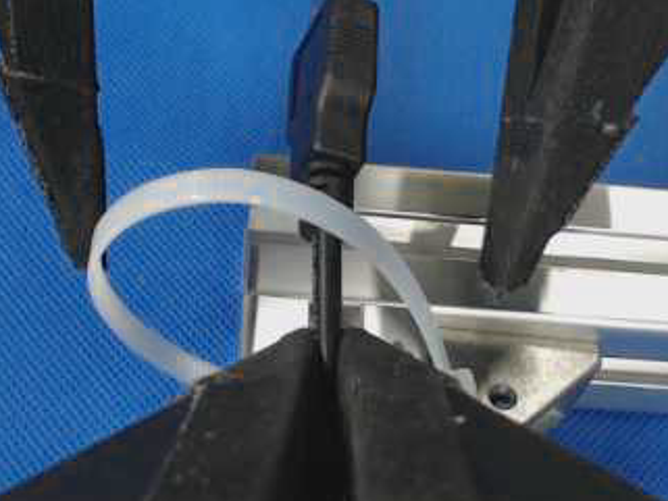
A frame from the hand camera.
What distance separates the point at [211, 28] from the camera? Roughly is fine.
28 centimetres
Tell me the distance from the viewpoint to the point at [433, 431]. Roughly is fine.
11 centimetres
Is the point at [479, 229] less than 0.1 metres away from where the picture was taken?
No
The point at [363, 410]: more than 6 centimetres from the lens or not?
Yes
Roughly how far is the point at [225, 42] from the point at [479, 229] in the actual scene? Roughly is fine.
8 centimetres
